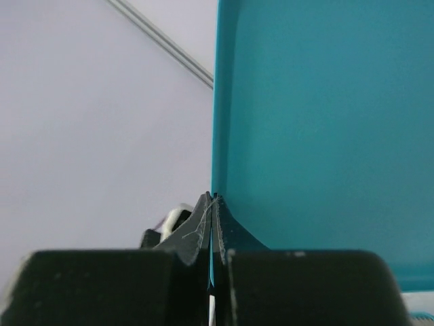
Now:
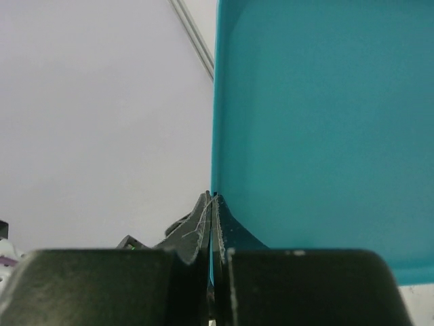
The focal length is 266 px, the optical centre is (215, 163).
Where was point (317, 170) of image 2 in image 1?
[288, 222]
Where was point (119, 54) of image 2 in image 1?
[98, 90]
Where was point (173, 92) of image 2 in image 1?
[160, 103]
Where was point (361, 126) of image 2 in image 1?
[311, 180]
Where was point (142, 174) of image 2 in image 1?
[163, 189]
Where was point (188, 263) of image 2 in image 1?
on the gripper
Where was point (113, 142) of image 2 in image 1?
[126, 172]
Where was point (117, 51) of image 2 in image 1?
[95, 88]
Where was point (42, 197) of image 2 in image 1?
[87, 243]
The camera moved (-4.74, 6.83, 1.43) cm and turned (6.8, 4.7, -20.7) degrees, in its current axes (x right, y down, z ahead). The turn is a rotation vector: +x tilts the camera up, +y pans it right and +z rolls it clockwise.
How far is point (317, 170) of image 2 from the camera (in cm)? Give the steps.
In image 1: (288, 222)
Lens distortion: small
With the camera's turn undone = (288, 222) rotated by (-6.8, -4.7, 20.7) degrees = (236, 273)
Shift in y = 273 - 170 = 103 px
Pixels from centre = 273 - 163 = 110 px
Depth = (focal length · move down - pixels from centre · move ahead) / shift = (266 · 6.83 - 110 · 1.43) / 103 = (1816.78 - 157.3) / 103 = 1659.48 / 103 = 16.1 cm
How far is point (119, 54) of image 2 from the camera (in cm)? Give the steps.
In image 1: (98, 90)
Lens distortion: small
With the camera's turn undone = (98, 90) rotated by (-6.8, -4.7, 20.7) degrees = (104, 80)
Shift in y = 80 - 54 = 26 px
Pixels from centre = 80 - 163 = -83 px
Depth = (focal length · move down - pixels from centre · move ahead) / shift = (266 · 6.83 - (-83) · 1.43) / 26 = (1816.78 - (-118.69)) / 26 = 1935.47 / 26 = 74.4 cm
